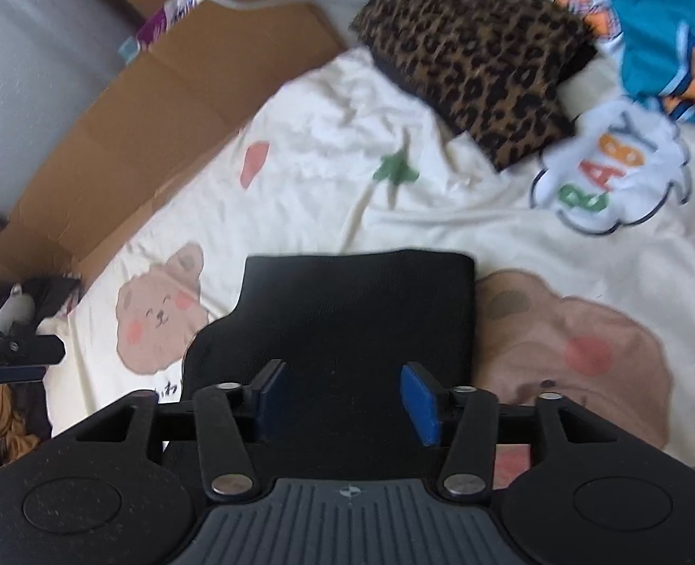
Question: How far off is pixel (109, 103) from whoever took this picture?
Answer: 52.7 centimeters

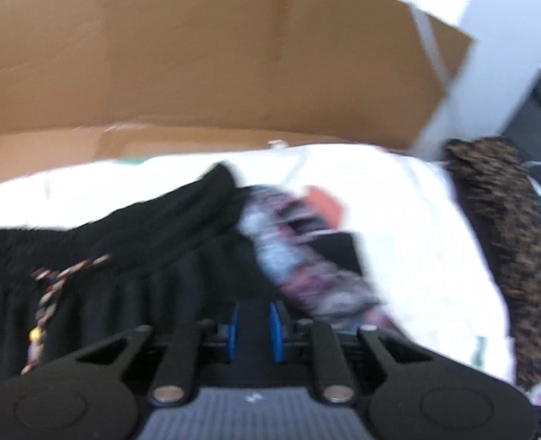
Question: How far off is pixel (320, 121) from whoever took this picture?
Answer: 36.2 centimeters

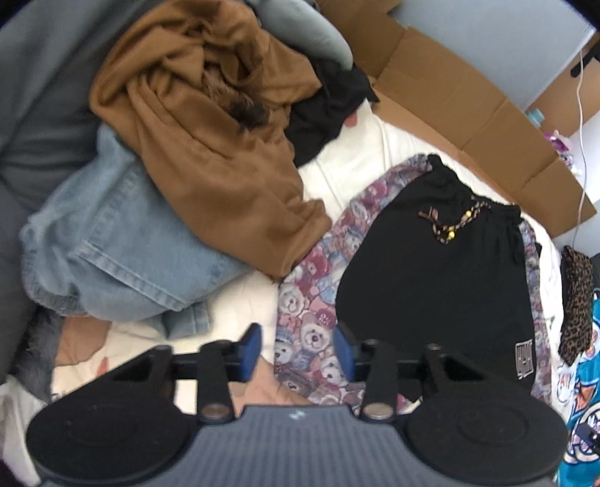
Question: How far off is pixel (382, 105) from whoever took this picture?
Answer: 58.4 centimeters

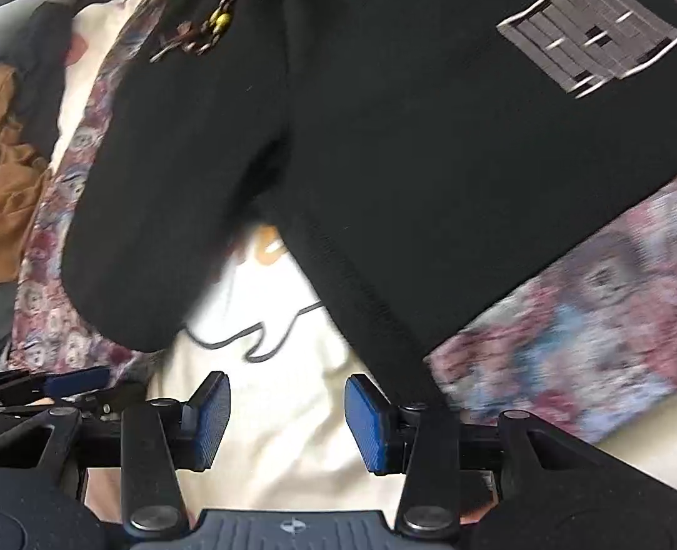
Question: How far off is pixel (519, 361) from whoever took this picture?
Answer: 18.3 centimeters

